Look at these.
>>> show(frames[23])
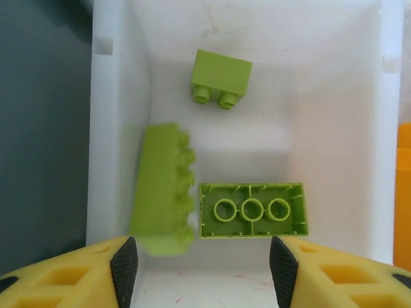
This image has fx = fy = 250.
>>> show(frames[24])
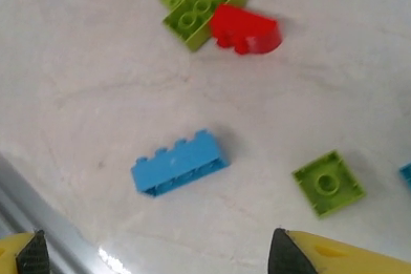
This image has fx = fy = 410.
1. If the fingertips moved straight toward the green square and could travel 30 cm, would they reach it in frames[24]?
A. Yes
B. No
A.
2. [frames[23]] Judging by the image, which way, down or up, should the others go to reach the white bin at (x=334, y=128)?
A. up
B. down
A.
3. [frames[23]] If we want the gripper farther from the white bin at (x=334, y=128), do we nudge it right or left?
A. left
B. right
A.
